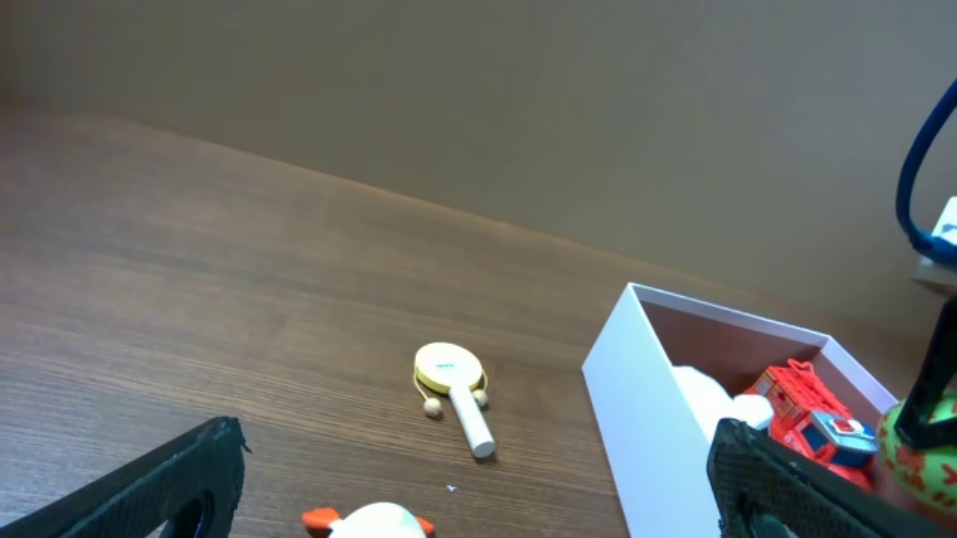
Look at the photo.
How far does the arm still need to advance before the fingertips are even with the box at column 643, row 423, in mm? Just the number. 159
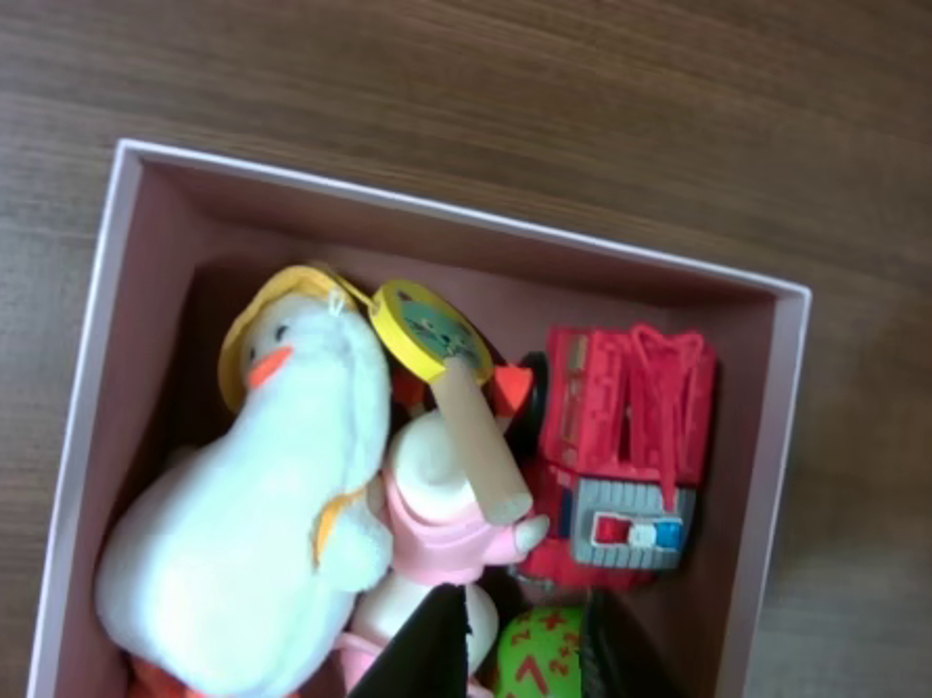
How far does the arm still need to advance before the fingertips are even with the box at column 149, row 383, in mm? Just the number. 114
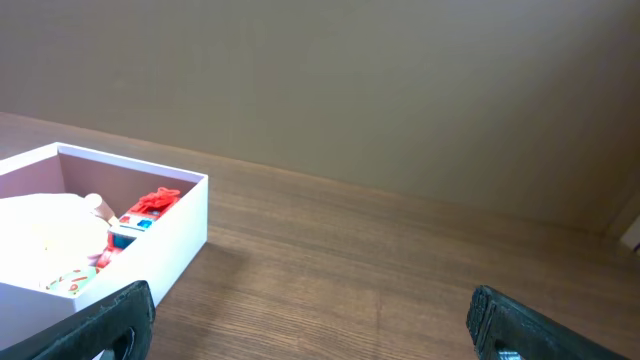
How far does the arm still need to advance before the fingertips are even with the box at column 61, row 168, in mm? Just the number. 281
